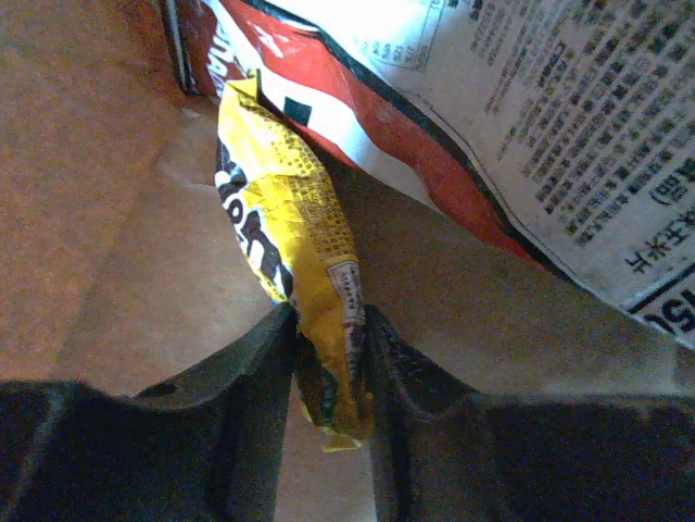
lens-to-spot at column 210, row 78 distance ... 6.6 in
the spot at column 367, row 356 depth from viewpoint ... 5.0 in
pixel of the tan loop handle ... Not found
the crinkly yellow packet range from camera ... 5.1 in
